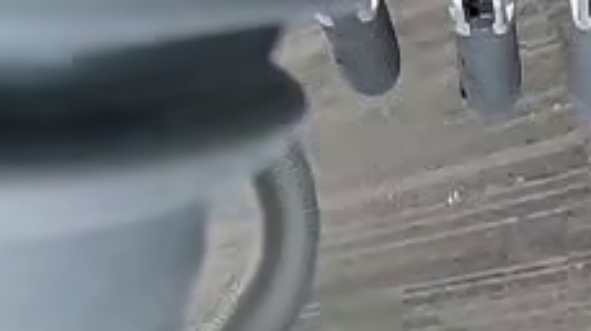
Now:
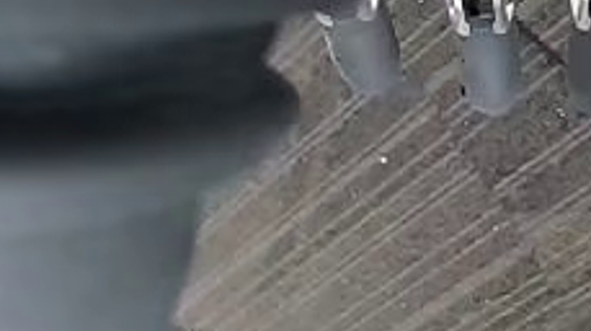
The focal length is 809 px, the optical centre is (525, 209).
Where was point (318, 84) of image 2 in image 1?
out of view
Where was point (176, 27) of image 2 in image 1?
on the gripper
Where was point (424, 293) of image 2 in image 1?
[460, 152]
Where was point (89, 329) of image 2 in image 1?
on the gripper
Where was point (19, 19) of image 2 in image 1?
on the gripper
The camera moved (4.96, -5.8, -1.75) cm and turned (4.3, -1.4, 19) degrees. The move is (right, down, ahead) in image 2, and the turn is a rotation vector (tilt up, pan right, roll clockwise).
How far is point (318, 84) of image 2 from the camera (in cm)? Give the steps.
Match in image 1: out of view, so can't triangulate
Depth ≈ 75.8 cm
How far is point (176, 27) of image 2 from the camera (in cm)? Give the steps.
Match in image 1: it moves with the camera, so can't triangulate
Depth ≈ 5.3 cm
